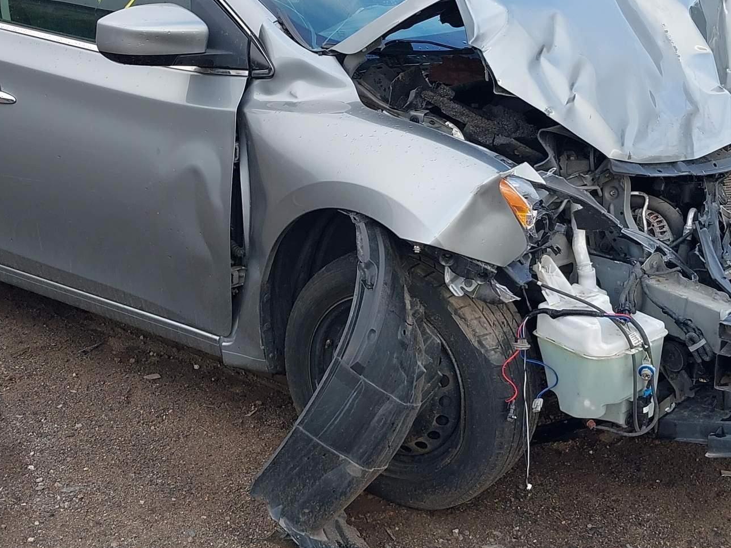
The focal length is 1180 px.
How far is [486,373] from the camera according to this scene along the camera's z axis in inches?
122

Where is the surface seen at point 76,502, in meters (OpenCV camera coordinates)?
(-0.85, 0.67, 3.50)

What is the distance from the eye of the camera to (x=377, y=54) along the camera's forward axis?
144 inches

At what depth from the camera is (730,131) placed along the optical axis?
345cm

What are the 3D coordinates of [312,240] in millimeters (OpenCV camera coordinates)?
(-156, -99, 3481)

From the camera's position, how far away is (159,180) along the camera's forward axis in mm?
3592

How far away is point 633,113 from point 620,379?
0.80 m

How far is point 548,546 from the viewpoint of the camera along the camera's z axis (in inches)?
132

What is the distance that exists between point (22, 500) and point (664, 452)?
2009 mm

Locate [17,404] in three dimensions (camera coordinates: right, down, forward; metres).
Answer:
(-1.20, 0.45, 4.07)

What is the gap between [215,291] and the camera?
360cm

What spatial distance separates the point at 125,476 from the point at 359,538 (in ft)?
2.64

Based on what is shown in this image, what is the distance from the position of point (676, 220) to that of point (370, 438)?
46.7 inches

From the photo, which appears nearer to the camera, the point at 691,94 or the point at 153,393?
the point at 691,94

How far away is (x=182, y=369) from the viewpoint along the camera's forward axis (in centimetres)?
436

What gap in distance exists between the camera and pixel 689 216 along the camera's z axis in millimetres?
3499

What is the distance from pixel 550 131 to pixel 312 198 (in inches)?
28.6

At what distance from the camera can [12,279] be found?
423 centimetres

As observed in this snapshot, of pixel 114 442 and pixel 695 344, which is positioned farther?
pixel 114 442

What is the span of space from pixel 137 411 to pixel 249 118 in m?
1.19
